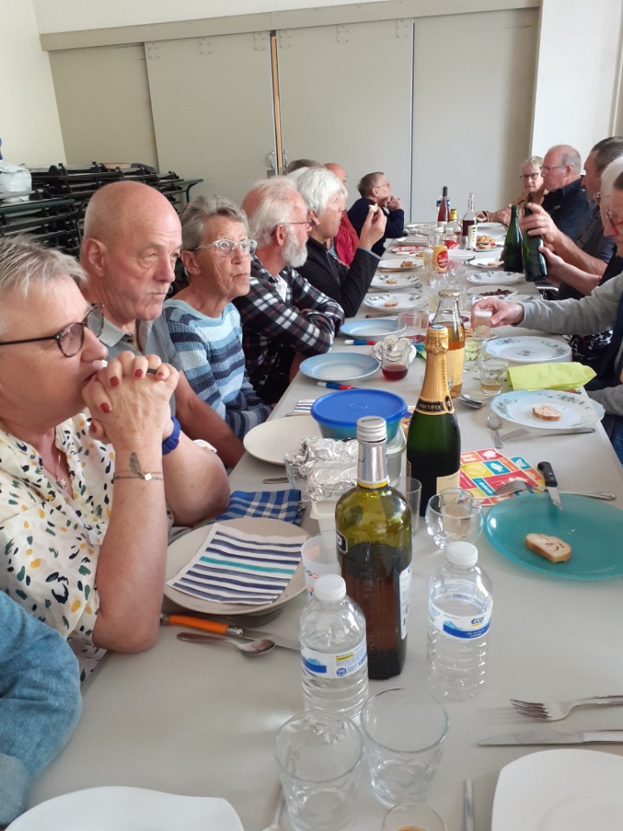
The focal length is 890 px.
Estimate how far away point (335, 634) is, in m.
0.945
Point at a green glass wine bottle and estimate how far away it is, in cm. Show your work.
Location: (377, 550)
Opposite edges: (367, 415), (385, 678)
Span in the image = √((385 - 367)² + (678 - 415)²) = 264 px
True span ≈ 29.0 cm
Distance = focal length · true span / span in the image = 890 · 29.0 / 264 = 97.8 cm
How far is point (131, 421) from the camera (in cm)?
120.2
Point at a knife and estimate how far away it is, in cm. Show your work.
Location: (224, 628)
Opposite edges: (160, 616), (298, 644)
Span in the image = √((298 - 160)² + (644 - 616)²) = 141 px
True span ≈ 17.2 cm
Distance = focal length · true span / span in the image = 890 · 17.2 / 141 = 108.6 cm
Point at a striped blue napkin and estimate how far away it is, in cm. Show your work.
Location: (240, 568)
Opposite edges: (167, 582), (300, 556)
Span in the image = √((300 - 167)² + (582 - 556)²) = 136 px
True span ≈ 18.1 cm
Distance = focal length · true span / span in the image = 890 · 18.1 / 136 = 118.4 cm
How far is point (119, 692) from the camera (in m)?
1.013
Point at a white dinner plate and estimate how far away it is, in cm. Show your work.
Location: (247, 526)
Opposite edges: (167, 589), (305, 533)
Span in the image = √((305 - 167)² + (589 - 533)²) = 149 px
True span ≈ 20.8 cm
Distance = focal length · true span / span in the image = 890 · 20.8 / 149 = 124.2 cm
